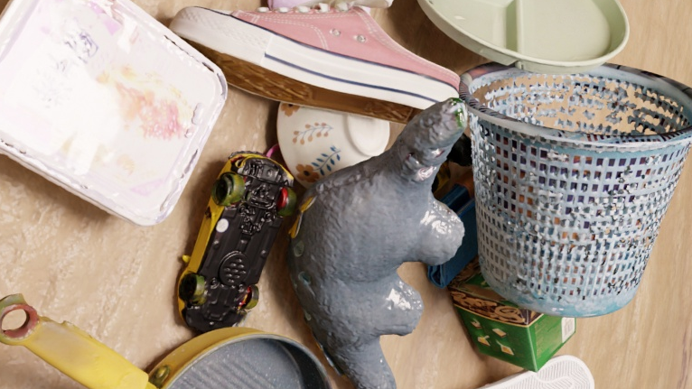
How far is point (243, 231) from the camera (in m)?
0.66
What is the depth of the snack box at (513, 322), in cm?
89.0
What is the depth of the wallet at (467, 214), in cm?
87.6
